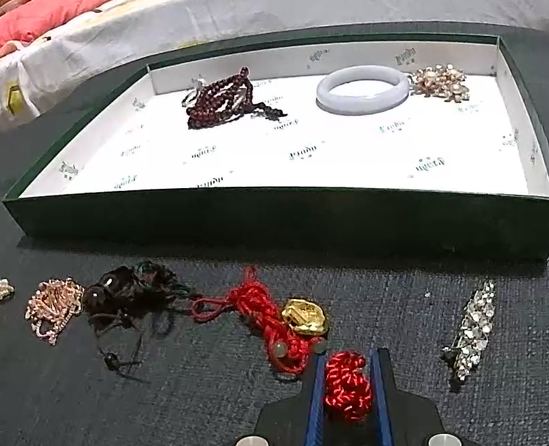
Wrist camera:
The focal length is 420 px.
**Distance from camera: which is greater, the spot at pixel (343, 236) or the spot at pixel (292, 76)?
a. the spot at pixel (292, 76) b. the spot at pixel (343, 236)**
a.

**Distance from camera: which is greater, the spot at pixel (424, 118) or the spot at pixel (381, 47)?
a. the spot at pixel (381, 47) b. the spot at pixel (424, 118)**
a.

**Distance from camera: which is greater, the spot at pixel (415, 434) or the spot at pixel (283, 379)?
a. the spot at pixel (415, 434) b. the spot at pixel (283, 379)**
b.

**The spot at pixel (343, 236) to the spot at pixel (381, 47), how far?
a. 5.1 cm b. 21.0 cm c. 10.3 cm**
b.

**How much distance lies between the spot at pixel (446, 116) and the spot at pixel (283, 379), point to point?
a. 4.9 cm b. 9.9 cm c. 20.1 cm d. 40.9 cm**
c.

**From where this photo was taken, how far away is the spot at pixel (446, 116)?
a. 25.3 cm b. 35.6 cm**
a.

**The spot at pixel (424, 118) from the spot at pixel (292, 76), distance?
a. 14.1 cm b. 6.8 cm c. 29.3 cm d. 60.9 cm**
a.

